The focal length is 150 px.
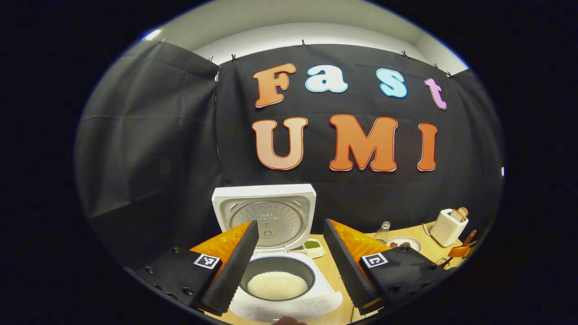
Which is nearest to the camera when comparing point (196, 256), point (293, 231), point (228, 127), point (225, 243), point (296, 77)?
point (196, 256)

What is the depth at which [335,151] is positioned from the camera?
0.651 metres

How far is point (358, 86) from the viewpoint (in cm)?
59.1

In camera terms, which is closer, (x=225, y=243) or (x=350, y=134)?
(x=225, y=243)

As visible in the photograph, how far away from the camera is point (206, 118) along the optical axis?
79.9 centimetres

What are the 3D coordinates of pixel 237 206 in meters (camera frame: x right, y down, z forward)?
(-0.116, 0.108, 0.298)

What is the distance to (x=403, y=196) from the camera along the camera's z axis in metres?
0.545

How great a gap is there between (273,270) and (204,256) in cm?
44.5

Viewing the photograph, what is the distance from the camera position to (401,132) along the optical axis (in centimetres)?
54.0

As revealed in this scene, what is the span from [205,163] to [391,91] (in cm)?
119.4

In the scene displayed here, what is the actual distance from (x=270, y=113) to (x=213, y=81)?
65.2 centimetres

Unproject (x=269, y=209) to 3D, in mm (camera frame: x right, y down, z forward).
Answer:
(-46, 117, 312)

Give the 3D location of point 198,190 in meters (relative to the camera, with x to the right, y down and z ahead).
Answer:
(-0.535, 0.174, 0.713)

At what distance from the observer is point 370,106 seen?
0.578m

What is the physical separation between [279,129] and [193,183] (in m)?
0.600

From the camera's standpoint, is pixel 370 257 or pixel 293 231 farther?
pixel 293 231

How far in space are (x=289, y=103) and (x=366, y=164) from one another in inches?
21.06

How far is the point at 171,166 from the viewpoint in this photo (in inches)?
21.67

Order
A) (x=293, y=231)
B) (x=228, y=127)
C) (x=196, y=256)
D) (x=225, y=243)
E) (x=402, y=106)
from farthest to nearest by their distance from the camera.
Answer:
(x=228, y=127) → (x=402, y=106) → (x=293, y=231) → (x=225, y=243) → (x=196, y=256)

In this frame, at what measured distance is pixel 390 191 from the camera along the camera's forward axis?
1.873ft

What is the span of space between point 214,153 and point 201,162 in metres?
0.140

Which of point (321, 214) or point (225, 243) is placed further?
point (321, 214)

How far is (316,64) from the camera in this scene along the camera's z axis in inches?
25.97
